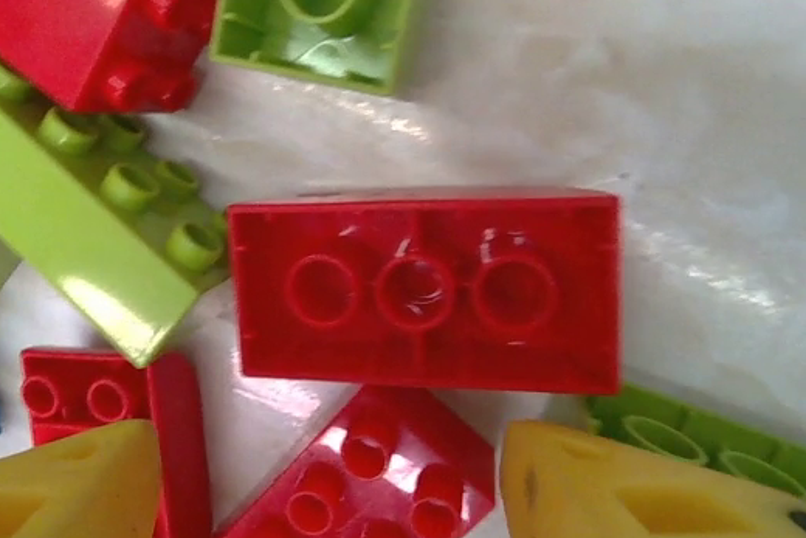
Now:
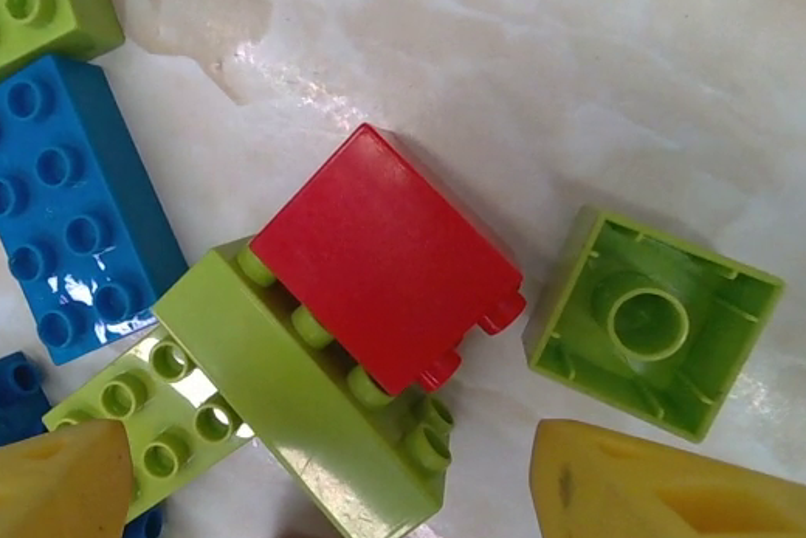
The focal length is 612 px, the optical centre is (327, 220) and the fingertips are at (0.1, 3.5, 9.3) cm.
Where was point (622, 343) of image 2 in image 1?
[299, 10]
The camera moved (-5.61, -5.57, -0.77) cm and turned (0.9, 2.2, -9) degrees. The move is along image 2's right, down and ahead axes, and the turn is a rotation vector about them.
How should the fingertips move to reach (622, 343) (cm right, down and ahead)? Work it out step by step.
In image 1: (299, 10)
Lens distortion: small
With the camera's turn undone = (299, 10) rotated by (-0.9, -2.2, 9) degrees = (308, 17)
Disparity in y = 17 - 343 = -326 px
Pixels from centre = 17 - 220 = -203 px
Depth = (focal length × move down - pixels from centre × move ahead) / disparity = (612 × (-5.57) - (-203) × (-0.77)) / (-326) = (-3408.84 - 156.31) / (-326) = -3565.15 / (-326) = 10.9 cm
Right of the camera = (x - centre x) × depth / focal length = (622 - 327) × 10.9 / 612 = 5.3 cm
Down from the camera = (y - centre y) × depth / focal length = (343 - 220) × 10.9 / 612 = 2.2 cm
Offset = (right, down, depth) - fingertips = (5.3, 2.2, 10.9) - (0.1, 3.5, 9.3) = (5.2, -1.3, 1.6) cm
Is that point where the fingertips would close? no
